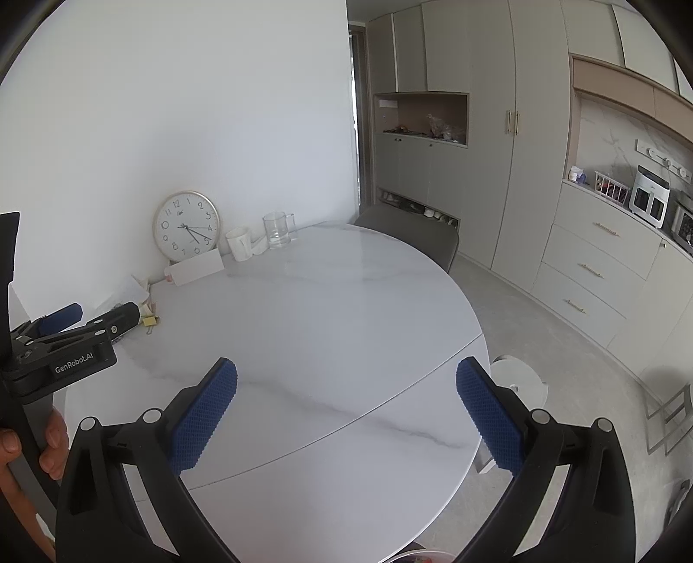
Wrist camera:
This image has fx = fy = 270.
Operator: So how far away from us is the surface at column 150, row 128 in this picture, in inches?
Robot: About 22.1 inches.
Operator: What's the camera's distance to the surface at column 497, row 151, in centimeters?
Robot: About 148.4 centimeters.
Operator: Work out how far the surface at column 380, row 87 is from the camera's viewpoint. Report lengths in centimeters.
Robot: About 210.4 centimeters.
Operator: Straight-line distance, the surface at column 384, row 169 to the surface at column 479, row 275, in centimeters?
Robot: About 150.3 centimeters.
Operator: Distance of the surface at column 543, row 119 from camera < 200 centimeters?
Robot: Yes.
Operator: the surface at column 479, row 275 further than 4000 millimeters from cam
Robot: No.
